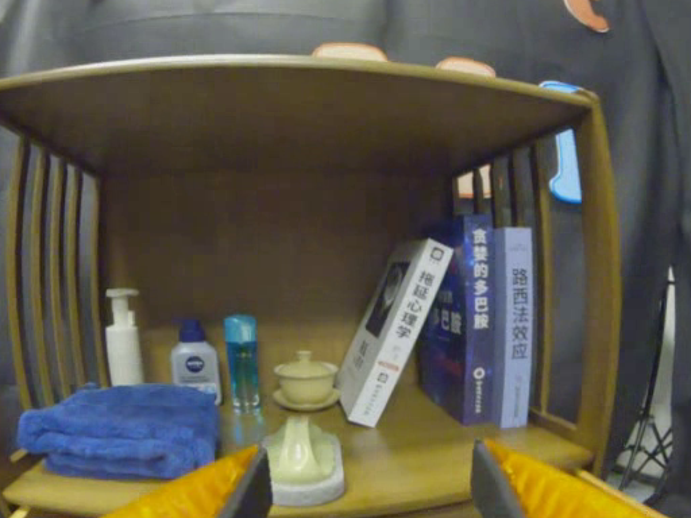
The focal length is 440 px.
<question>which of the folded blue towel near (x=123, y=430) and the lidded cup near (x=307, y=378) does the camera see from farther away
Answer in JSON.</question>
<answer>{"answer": "lidded cup"}</answer>
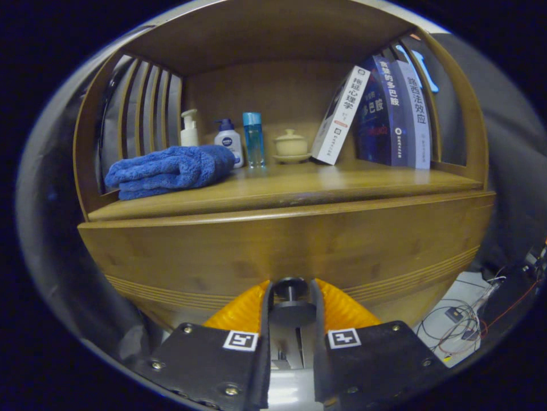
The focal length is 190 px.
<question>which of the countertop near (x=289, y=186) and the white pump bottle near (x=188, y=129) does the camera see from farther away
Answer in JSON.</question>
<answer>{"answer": "white pump bottle"}</answer>
